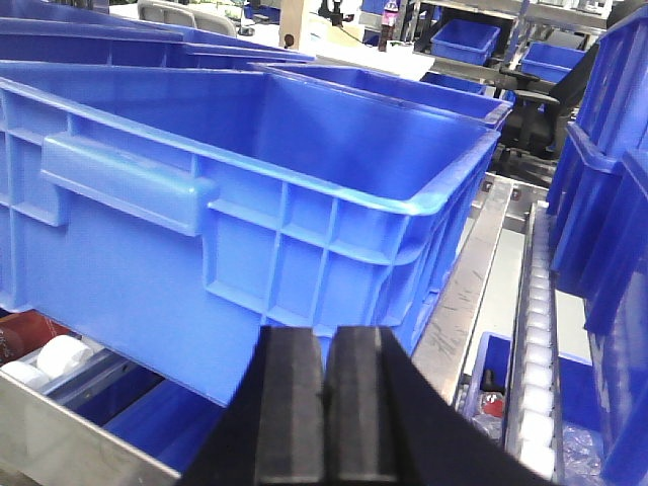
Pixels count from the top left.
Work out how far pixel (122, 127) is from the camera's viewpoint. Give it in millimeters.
The depth is 251 mm.
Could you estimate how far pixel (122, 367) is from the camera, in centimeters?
Close to 35.8 cm.
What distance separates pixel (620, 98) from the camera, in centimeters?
Depth: 58.6 cm.
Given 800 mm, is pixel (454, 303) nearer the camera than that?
yes
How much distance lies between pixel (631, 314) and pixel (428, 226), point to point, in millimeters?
That's roughly 251 mm.
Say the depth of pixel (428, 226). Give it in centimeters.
Close to 24.8 cm.
